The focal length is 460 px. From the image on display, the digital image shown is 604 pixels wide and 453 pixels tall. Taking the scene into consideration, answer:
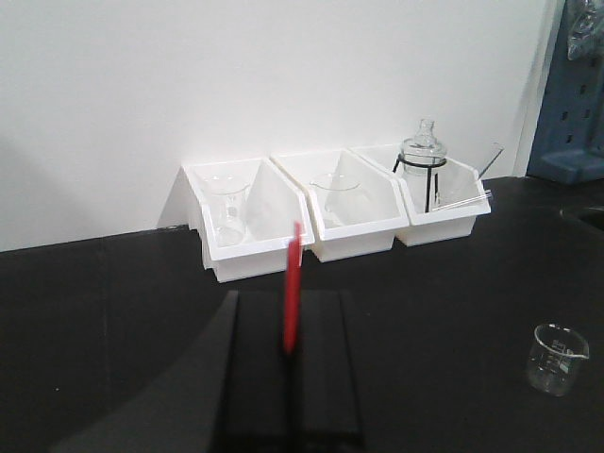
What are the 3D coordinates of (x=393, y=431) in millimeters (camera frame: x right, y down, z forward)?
(95, 211, 439)

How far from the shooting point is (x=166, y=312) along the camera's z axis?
23.70 inches

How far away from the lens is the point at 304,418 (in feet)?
0.25

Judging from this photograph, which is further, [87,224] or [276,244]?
[87,224]

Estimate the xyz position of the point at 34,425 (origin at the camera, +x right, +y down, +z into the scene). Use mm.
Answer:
(-243, 208, 443)

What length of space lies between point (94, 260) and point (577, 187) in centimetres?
97.9

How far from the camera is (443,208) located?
0.85 meters

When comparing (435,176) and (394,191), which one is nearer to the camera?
(394,191)

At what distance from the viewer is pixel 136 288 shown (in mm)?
649

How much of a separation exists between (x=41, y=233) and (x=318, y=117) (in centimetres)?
50.3

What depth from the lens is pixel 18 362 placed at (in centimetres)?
51.6

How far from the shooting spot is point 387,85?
87.7 centimetres

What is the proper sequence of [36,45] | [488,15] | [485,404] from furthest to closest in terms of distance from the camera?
[488,15] → [36,45] → [485,404]

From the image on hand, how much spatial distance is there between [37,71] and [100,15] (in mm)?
118

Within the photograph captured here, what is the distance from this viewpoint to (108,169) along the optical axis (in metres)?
0.75

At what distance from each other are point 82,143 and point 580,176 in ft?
3.23

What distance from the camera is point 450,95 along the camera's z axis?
3.084ft

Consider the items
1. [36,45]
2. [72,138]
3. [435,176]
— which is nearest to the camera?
[36,45]

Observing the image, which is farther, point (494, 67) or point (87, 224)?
point (494, 67)

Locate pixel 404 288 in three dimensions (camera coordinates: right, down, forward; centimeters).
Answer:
(16.0, 11.8, 66.3)

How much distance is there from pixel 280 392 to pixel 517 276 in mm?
704

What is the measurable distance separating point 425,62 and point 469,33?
0.10 meters

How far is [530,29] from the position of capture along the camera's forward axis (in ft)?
3.11
